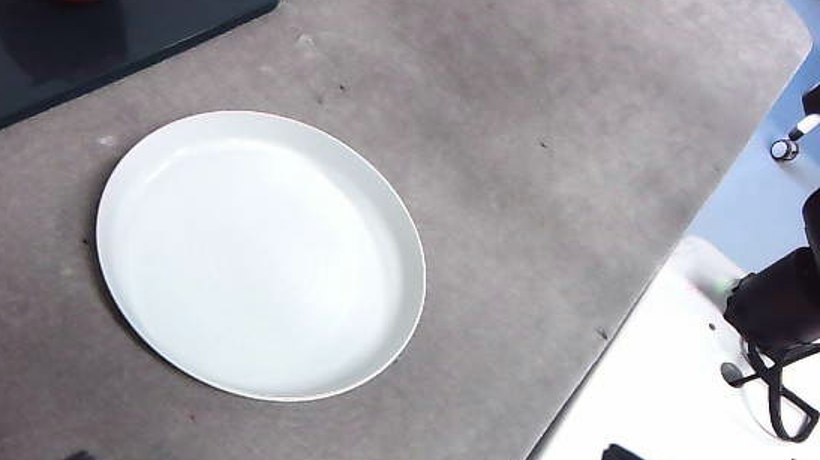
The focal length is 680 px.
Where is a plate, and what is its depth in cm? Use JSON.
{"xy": [261, 253], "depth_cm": 39.4}
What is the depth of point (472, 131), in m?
0.514
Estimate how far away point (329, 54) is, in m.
0.497
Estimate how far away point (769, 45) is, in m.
0.754
